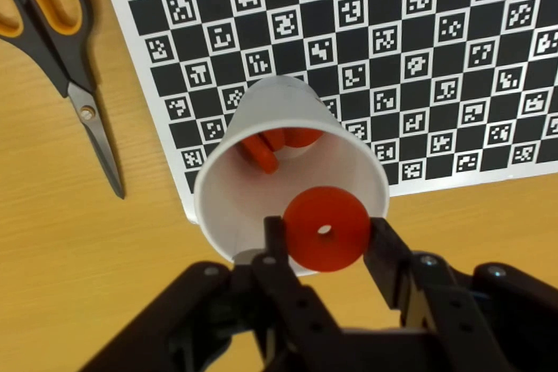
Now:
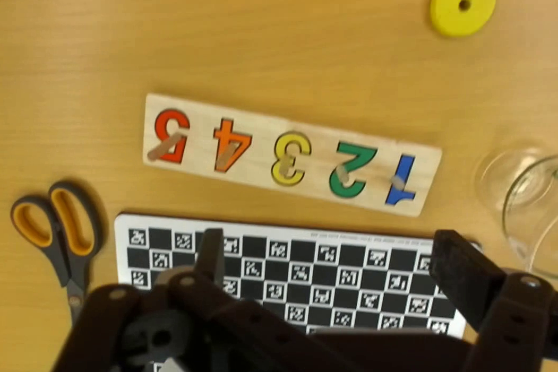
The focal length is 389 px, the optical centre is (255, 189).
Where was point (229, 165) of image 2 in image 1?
out of view
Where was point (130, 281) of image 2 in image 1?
[149, 58]
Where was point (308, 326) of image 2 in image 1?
[402, 55]
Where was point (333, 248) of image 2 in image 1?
out of view
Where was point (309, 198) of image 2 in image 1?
out of view
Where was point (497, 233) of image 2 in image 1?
out of view
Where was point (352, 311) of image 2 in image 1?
[464, 10]
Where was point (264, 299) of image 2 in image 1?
[337, 30]
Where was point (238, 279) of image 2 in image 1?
[295, 7]
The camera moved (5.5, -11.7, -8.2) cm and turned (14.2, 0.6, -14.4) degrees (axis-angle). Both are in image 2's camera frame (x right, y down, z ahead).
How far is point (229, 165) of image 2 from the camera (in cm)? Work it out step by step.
Same point in image 1: out of view, so can't triangulate
Depth: about 29.3 cm
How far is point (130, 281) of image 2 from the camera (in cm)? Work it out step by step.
Same point in image 1: (149, 58)
Lens distortion: small
Without the rotation = (149, 58) rotated by (-14.2, -0.6, 14.4) degrees = (173, 137)
Parallax in y = 137 - 281 = -144 px
Pixels from centre = 137 - 189 = -52 px
Depth = (focal length * move down - pixels from centre * move ahead) / parallax = (389 * (-11.7) - (-52) * (-8.2)) / (-144) = (-4551.3 - 426.4) / (-144) = -4977.7 / (-144) = 34.6 cm
